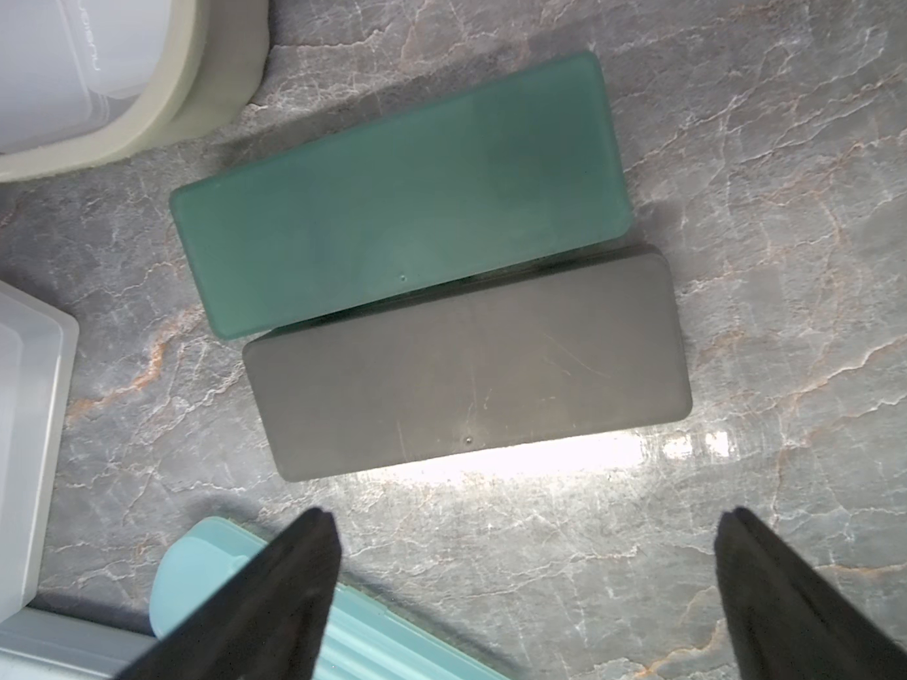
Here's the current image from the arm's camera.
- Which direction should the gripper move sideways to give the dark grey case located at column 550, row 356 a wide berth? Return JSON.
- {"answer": "left"}
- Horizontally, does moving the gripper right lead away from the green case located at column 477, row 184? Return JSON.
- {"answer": true}
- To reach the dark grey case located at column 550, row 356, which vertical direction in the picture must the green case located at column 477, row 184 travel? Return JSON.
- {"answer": "down"}
